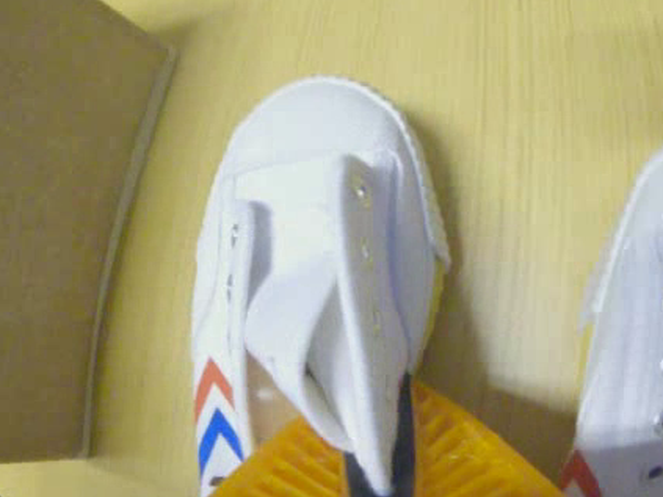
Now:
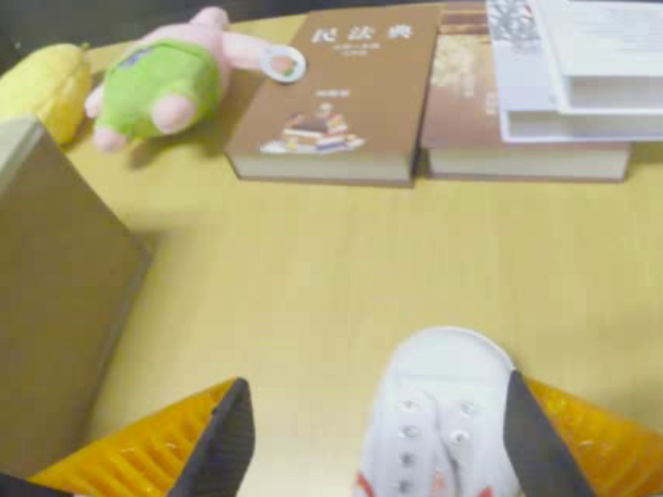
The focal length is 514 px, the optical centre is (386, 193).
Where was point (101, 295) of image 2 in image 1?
[97, 133]
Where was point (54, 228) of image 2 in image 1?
out of view
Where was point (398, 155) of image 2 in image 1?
out of view
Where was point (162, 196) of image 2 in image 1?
out of view
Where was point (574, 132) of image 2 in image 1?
out of view
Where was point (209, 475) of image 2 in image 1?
on the gripper
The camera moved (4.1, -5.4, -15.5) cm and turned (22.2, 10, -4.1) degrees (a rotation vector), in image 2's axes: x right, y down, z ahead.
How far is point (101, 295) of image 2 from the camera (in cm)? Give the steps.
Match in image 1: (97, 133)
Lens distortion: too large to triangulate
Estimated depth ≈ 35.3 cm
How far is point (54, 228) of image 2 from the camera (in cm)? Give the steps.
Match in image 1: out of view, so can't triangulate
Estimated depth ≈ 30.7 cm
